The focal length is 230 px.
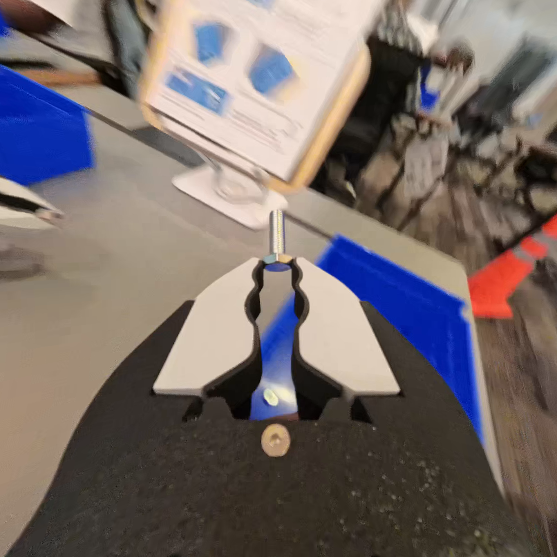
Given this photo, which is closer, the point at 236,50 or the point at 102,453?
the point at 102,453

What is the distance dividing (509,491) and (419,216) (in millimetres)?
2131

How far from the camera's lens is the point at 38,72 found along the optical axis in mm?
635

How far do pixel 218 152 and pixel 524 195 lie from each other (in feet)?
15.972

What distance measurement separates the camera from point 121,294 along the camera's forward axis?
320 millimetres

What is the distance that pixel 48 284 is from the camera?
30.4 cm

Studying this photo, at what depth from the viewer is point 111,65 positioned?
102.3 cm

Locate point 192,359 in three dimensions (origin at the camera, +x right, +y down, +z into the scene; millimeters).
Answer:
(-26, 24, 71)

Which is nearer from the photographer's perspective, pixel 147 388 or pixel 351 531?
pixel 351 531

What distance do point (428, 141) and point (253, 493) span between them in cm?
247.4

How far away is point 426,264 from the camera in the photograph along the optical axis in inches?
22.22

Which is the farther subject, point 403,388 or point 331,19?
point 331,19

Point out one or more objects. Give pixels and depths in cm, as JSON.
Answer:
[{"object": "silver bolt", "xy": [276, 233], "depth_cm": 14.7}, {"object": "orange cone", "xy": [506, 280], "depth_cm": 143.7}]

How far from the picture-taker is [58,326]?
27.5 cm

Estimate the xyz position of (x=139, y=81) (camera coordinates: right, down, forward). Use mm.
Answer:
(-683, -968, 1146)

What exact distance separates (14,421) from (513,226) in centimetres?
421.3

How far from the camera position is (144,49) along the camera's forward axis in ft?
3.579

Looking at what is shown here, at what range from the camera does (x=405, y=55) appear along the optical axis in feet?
4.032
